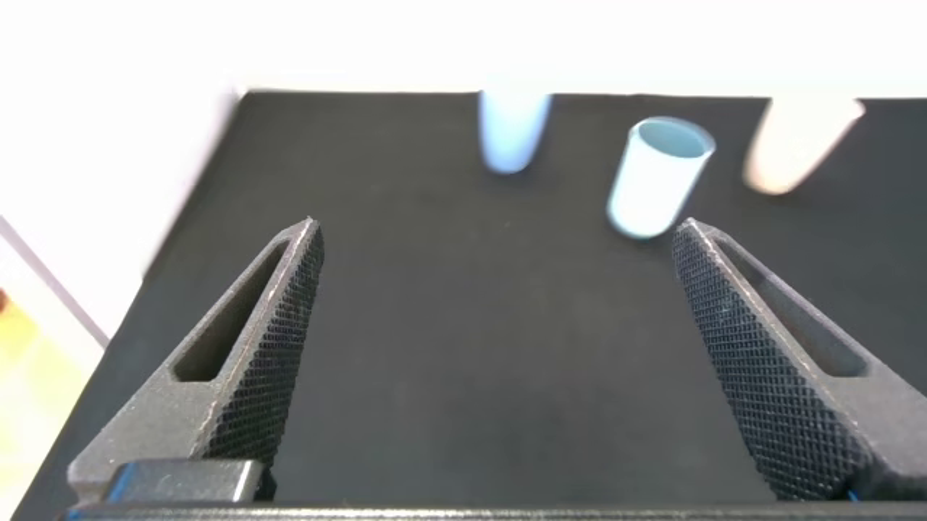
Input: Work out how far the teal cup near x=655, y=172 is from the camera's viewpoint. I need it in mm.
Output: 415 mm
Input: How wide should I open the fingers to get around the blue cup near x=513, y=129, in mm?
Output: 69 mm
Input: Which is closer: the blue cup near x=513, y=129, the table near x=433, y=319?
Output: the table
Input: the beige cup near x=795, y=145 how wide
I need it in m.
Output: 0.079 m
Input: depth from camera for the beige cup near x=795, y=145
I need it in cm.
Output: 48.5 cm
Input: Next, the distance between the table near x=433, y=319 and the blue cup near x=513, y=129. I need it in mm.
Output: 232 mm
